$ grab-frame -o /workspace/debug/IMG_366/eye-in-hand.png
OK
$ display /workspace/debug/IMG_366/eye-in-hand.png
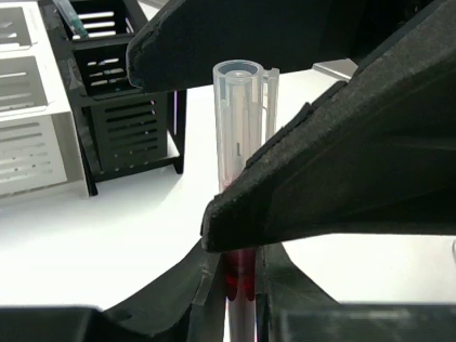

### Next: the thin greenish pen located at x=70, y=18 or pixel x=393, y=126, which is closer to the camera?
pixel x=393, y=126

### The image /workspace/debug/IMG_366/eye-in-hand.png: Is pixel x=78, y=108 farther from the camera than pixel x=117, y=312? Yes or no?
yes

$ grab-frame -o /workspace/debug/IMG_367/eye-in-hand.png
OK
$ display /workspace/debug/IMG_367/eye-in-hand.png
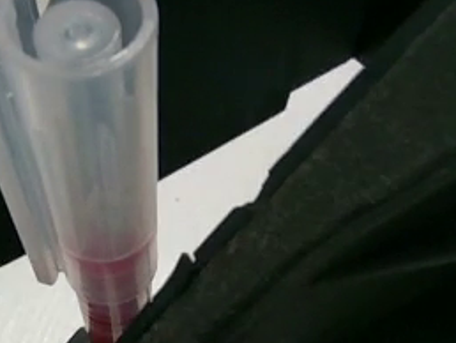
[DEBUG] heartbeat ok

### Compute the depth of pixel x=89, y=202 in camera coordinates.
74 mm

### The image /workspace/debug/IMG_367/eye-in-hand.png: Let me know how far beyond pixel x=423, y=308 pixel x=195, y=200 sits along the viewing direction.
370 mm

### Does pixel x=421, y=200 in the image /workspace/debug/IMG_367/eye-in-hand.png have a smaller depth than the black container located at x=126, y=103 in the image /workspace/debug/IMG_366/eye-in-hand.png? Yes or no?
yes

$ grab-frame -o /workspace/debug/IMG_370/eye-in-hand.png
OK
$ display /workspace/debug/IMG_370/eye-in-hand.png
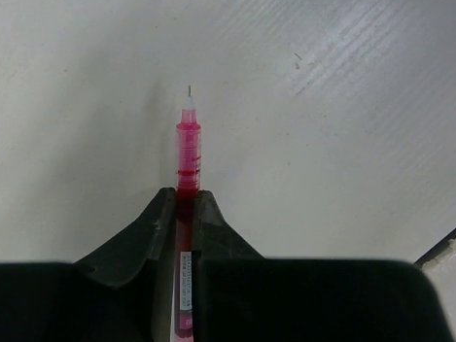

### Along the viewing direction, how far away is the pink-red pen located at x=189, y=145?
137 mm

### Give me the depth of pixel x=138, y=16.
140 mm

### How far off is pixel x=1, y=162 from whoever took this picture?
153 mm

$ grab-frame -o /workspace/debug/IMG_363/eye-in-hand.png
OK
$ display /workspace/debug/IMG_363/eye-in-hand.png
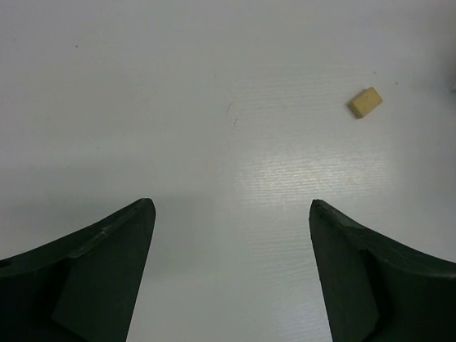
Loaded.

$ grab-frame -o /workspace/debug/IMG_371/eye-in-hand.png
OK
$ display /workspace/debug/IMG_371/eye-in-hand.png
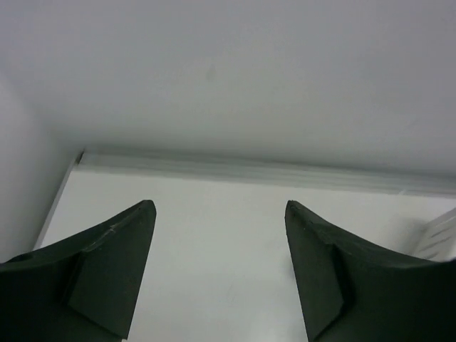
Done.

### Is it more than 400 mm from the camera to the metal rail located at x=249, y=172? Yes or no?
yes

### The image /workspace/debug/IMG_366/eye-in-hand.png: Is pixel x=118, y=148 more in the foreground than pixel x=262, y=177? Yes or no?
no

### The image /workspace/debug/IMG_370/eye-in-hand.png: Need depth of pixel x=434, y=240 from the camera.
207 mm

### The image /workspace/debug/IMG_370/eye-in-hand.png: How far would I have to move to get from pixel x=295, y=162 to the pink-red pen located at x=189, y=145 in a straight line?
59 mm

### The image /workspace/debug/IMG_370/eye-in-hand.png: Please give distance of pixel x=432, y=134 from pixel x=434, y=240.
61 mm

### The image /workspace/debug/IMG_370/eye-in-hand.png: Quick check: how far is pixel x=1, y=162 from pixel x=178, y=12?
96 mm

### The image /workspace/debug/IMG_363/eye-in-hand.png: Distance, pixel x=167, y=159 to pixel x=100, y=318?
256 mm

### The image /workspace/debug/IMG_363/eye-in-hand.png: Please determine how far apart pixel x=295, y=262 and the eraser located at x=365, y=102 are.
198 mm

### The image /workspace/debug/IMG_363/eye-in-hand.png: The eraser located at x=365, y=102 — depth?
355 mm

